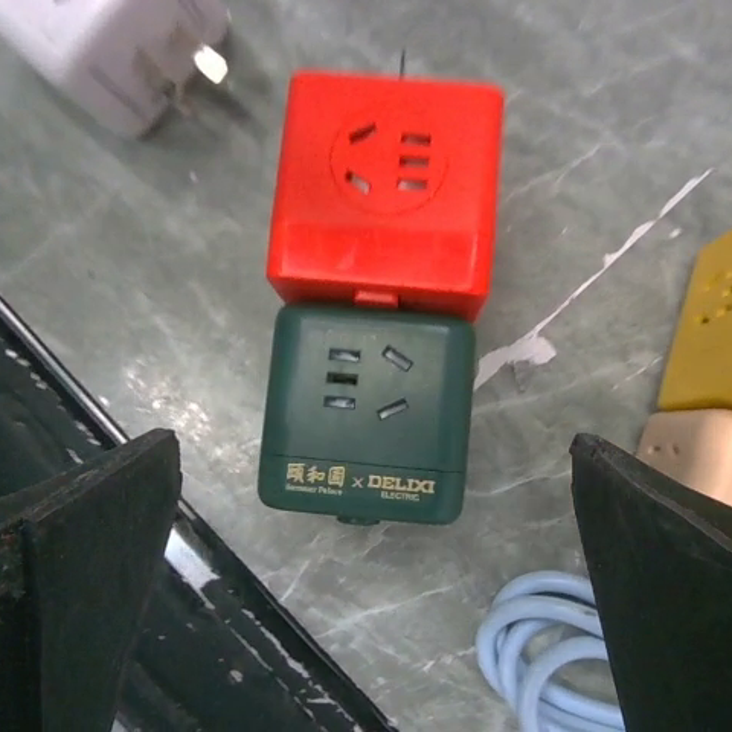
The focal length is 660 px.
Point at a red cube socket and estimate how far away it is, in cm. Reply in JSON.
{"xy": [392, 141], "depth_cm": 17.5}
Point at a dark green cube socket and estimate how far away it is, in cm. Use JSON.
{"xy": [369, 366], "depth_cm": 17.6}
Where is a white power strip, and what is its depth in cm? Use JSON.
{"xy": [118, 52], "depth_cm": 19.3}
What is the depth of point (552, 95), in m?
0.235
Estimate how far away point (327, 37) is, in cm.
23.6
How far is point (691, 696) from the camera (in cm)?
8.8
